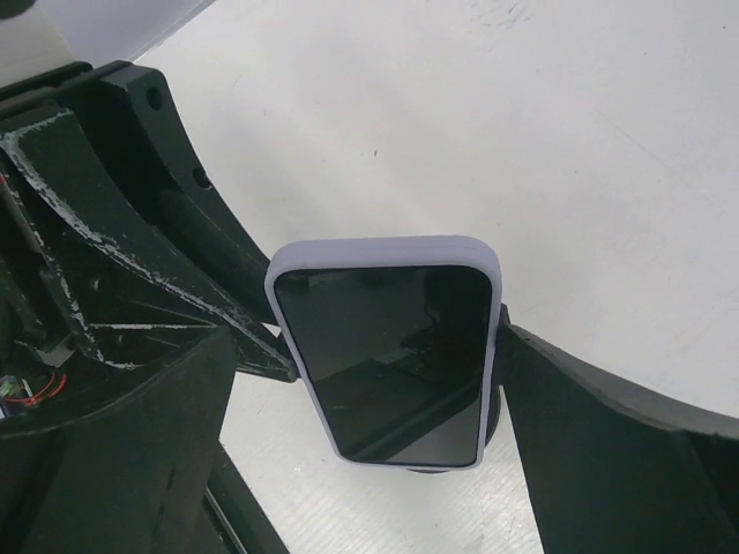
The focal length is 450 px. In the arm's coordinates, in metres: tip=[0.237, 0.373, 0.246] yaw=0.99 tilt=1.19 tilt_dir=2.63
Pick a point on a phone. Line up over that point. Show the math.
Phone: pixel (388, 320)
Going straight down, the gripper lands at: (368, 337)
Error right in the image ≈ 0.008 m
Error up in the image ≈ 0.004 m
Image right, in the arm's axes = (cos(yaw), sin(yaw)) = (cos(0.99), sin(0.99)) = (0.549, 0.836)
Image up, in the arm's axes = (-sin(yaw), cos(yaw)) = (-0.836, 0.549)
Move = error right · image right + error up · image up = 0.008 · (0.549, 0.836) + 0.004 · (-0.836, 0.549) = (0.001, 0.009) m
Target = tip + move = (0.237, 0.373) + (0.001, 0.009) = (0.238, 0.382) m
Distance to move = √(0.001² + 0.009²) = 0.009 m
Lined up already (within 0.02 m)? 0.009 < 0.02, so yes
